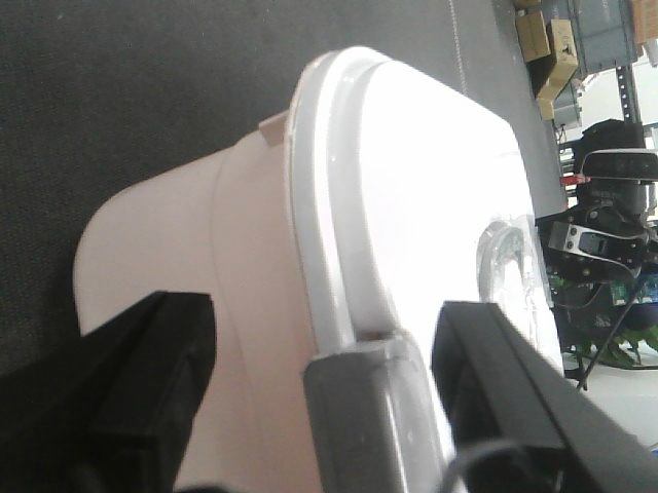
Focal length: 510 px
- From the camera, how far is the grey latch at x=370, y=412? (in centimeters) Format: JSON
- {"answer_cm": 10.5}
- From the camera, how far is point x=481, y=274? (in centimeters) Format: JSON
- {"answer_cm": 18.7}
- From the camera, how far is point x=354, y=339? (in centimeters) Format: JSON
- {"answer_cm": 12.2}
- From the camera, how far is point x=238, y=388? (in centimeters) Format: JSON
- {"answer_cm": 15.1}
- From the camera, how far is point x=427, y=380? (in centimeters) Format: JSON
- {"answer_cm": 12.9}
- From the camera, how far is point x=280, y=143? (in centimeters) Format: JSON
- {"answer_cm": 14.5}
